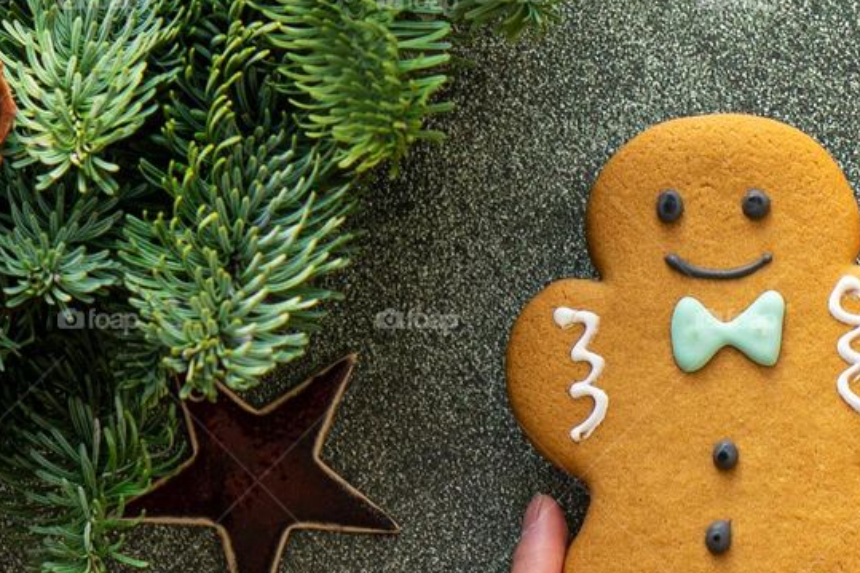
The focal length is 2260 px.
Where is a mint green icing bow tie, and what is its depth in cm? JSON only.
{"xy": [731, 331], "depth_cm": 55.9}
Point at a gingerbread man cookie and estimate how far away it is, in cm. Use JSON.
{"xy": [721, 415], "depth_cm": 56.2}
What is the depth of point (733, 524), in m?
0.560
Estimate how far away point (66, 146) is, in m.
0.477
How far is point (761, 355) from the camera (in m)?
0.560
